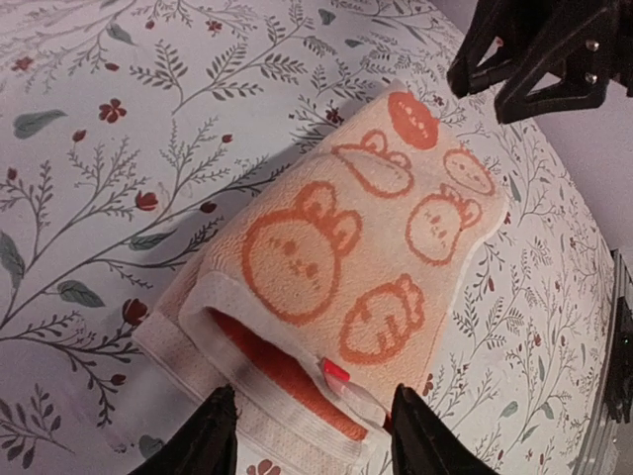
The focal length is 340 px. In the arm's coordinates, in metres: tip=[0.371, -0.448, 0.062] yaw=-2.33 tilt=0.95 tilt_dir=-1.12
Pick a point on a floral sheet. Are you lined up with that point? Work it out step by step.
Floral sheet: pixel (152, 113)
Where the gripper would land if it went straight down: (270, 395)
Error right in the picture ≈ -0.074 m
Error up in the picture ≈ 0.138 m
Picture right, in the arm's axes = (cos(yaw), sin(yaw)) = (cos(-2.33), sin(-2.33)) = (-0.688, -0.725)
Picture up, in the arm's axes = (-sin(yaw), cos(yaw)) = (0.725, -0.688)
Move = error right × picture right + error up × picture up = -0.074 × (-0.688, -0.725) + 0.138 × (0.725, -0.688) = (0.151, -0.041) m
Goal = tip + move = (0.371, -0.448) + (0.151, -0.041) = (0.522, -0.489) m
Distance to move = √(0.151² + (-0.041)²) = 0.156 m
Lined up (within 0.02 m)? 0.156 ≥ 0.02, so no
